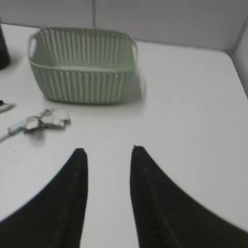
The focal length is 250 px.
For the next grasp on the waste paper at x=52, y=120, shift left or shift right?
left

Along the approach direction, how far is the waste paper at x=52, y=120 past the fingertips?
32 centimetres

